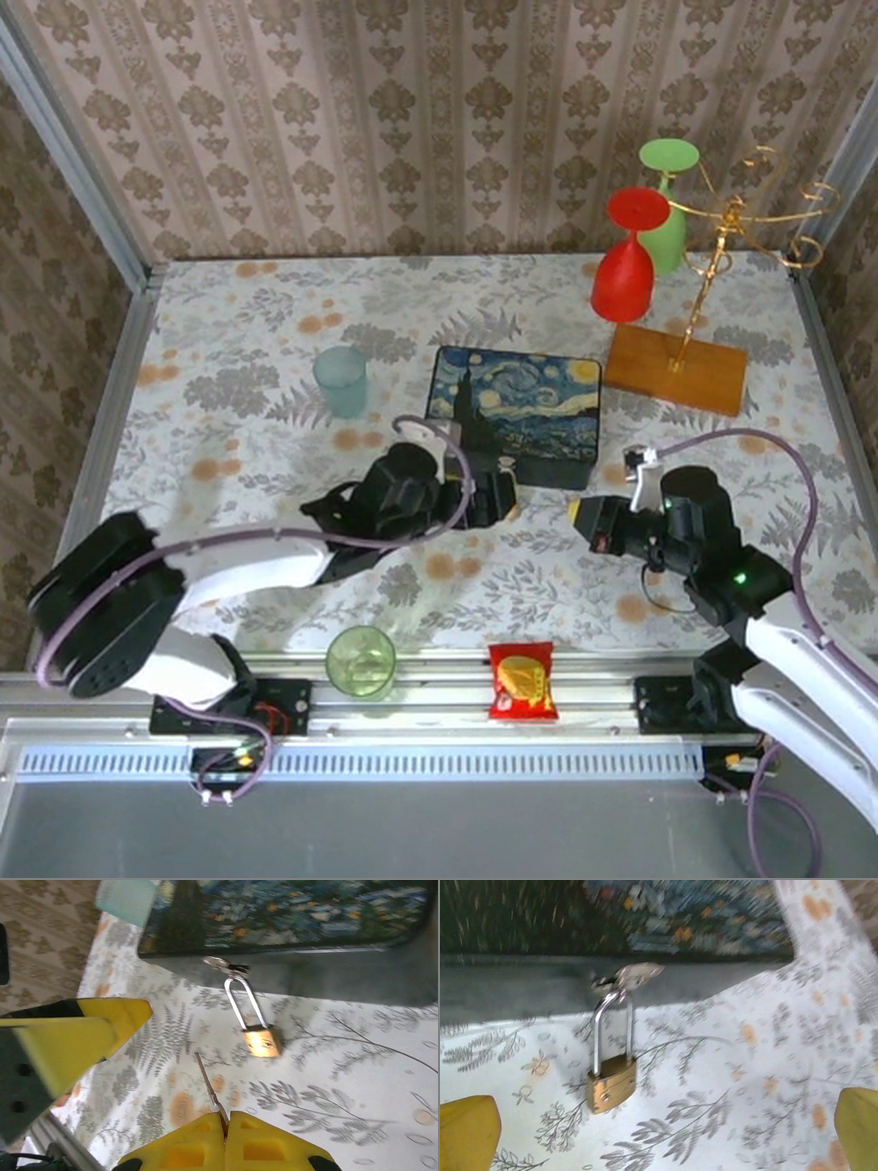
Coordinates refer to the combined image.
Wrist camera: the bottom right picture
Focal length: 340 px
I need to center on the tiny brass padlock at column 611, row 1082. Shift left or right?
Left for the tiny brass padlock at column 611, row 1082.

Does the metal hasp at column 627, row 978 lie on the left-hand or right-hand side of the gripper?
Left, no doubt.

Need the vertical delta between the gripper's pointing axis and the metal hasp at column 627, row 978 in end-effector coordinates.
Nudge it 0.010m up.

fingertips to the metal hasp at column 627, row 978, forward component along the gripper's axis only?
It's 0.065m.

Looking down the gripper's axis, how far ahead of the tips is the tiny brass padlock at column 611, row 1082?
About 0.070m along the axis.

